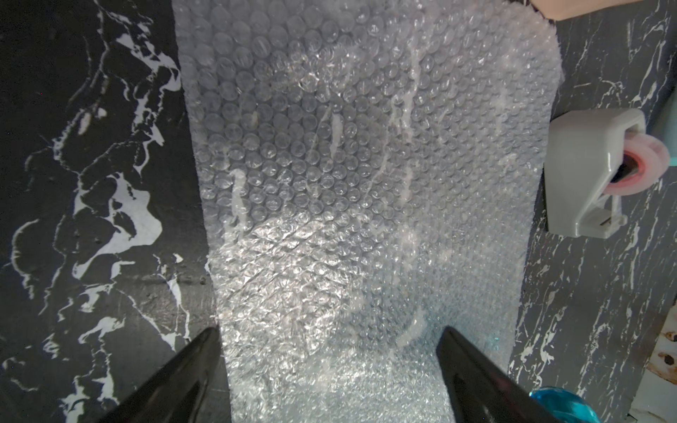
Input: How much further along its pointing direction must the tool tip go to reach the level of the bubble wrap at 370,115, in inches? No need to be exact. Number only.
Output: 4
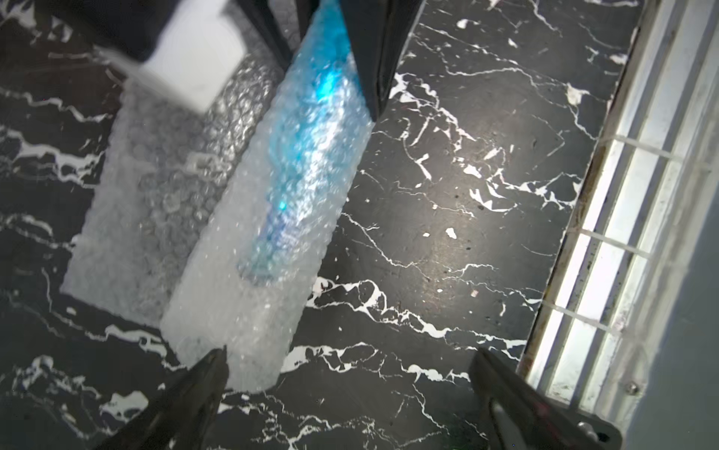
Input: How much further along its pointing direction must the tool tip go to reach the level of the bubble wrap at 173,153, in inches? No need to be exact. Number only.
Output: 5
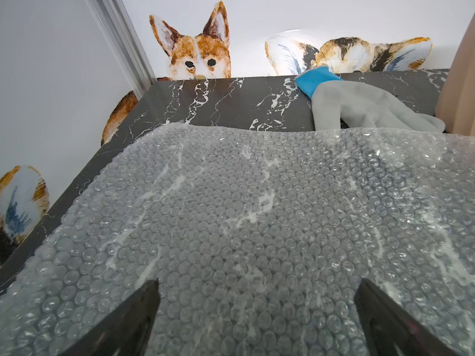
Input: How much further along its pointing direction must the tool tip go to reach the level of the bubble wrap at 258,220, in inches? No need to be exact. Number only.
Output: 3
